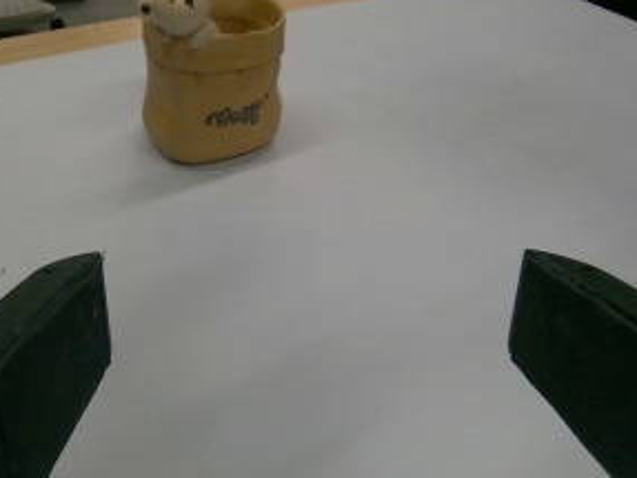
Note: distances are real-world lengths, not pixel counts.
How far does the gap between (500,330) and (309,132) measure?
171 millimetres

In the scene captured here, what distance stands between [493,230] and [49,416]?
0.832 feet

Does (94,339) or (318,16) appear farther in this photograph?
(318,16)

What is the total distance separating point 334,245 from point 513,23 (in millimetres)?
373

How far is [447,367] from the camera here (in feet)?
0.70

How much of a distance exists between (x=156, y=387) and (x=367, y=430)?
84mm

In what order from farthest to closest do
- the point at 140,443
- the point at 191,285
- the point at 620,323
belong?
1. the point at 191,285
2. the point at 140,443
3. the point at 620,323

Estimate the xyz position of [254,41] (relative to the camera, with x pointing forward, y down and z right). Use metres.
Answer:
(0.246, -0.101, -0.033)

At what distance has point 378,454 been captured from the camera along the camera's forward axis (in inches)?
7.15

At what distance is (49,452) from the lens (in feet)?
0.23

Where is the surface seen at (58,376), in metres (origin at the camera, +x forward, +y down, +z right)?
(0.072, 0.022, -0.041)

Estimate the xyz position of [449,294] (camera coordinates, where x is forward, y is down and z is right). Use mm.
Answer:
(242, 27, 62)

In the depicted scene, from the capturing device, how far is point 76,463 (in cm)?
16.1

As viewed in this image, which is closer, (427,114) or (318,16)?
(427,114)

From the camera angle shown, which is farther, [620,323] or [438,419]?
[438,419]

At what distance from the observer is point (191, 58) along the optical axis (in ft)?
0.78

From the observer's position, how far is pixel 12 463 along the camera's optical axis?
0.06 metres

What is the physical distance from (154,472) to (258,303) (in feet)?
0.28

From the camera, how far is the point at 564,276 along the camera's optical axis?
3.48 inches

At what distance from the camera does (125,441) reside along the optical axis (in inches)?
6.67

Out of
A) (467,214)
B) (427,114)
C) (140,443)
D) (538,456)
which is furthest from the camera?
(427,114)

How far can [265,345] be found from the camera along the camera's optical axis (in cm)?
20.7

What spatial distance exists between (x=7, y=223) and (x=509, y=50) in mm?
427
